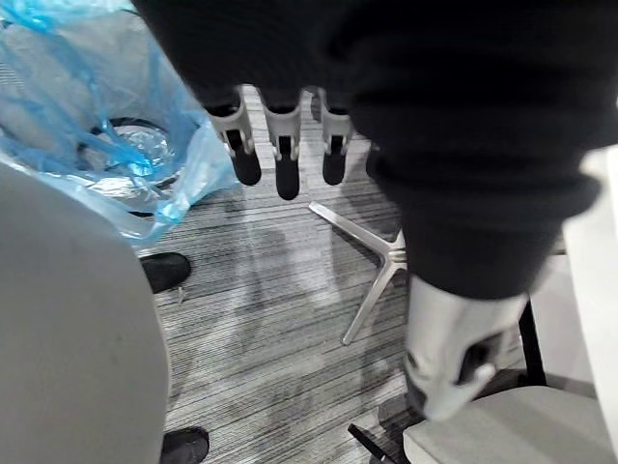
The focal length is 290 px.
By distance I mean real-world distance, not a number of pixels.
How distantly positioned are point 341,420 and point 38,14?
77.8cm

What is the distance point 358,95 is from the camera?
0.187 feet

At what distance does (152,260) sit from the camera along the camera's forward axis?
0.499 m

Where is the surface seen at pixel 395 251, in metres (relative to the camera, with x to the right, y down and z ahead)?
(0.181, 0.026, 0.671)

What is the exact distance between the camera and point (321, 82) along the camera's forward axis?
0.198 feet

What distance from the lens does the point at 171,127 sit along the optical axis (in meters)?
0.493

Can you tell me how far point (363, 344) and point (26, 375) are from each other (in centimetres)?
65.8

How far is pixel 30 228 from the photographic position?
112mm

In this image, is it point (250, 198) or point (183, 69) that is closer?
point (183, 69)

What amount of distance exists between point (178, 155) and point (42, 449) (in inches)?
19.19

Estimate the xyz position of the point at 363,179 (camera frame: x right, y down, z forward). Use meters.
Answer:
(0.115, -0.152, 0.721)

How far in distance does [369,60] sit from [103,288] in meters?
0.136

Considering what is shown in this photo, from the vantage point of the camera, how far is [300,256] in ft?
2.092

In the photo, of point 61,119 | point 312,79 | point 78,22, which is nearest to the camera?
point 312,79

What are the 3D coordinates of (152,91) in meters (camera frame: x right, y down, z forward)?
(-0.242, -0.218, 0.423)

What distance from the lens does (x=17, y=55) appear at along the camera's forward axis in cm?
27.9

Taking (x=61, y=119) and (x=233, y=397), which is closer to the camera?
(x=61, y=119)

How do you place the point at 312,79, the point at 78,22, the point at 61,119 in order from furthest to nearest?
the point at 61,119 → the point at 78,22 → the point at 312,79

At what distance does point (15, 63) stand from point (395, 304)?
0.750m

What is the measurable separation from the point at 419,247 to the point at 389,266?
2.058 feet

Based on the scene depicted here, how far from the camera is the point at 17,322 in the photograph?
0.091 meters

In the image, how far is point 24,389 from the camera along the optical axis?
0.279 feet

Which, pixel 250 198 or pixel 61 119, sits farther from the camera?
pixel 250 198
